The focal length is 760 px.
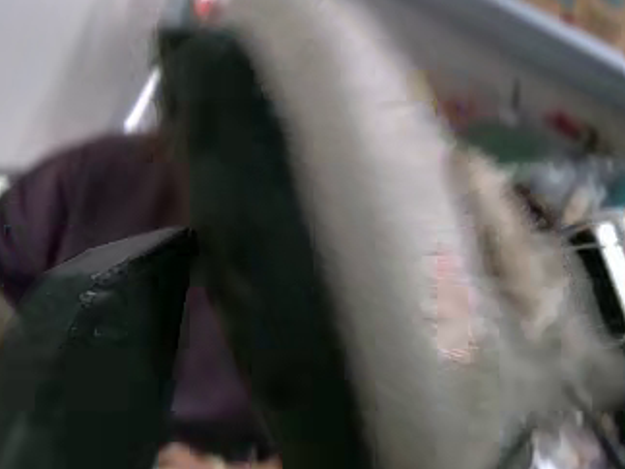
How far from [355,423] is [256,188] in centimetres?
3.1

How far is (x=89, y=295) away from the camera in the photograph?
0.247 ft

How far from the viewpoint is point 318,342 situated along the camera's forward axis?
9.2cm

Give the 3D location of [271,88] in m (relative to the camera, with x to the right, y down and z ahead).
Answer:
(-0.005, -0.018, 0.094)

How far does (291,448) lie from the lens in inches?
3.85

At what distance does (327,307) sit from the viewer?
0.09 meters

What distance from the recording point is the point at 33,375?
67mm

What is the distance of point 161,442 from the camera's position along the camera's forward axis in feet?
0.30

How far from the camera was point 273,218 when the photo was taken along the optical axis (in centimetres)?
9.3

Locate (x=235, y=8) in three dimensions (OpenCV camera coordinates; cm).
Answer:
(-1.0, -3.0, 10.2)

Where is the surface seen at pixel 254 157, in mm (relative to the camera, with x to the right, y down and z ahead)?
(-7, -9, 94)

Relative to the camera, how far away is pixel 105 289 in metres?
0.08

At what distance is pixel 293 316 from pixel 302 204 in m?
0.01

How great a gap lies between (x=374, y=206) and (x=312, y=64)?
19mm

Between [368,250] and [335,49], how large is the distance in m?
0.03

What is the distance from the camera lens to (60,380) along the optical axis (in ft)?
0.23

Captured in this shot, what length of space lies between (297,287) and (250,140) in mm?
19
